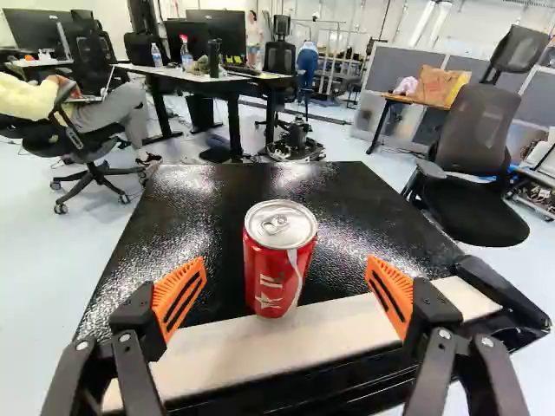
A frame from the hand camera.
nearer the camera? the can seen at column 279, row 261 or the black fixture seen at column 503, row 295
the can
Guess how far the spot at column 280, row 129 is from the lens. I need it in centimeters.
301.7 centimeters
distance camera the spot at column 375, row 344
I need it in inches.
7.6 inches
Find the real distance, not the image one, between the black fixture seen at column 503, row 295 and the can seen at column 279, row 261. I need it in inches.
10.9 inches
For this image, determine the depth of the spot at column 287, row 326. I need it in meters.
0.198 meters
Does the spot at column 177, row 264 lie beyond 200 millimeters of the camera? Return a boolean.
true
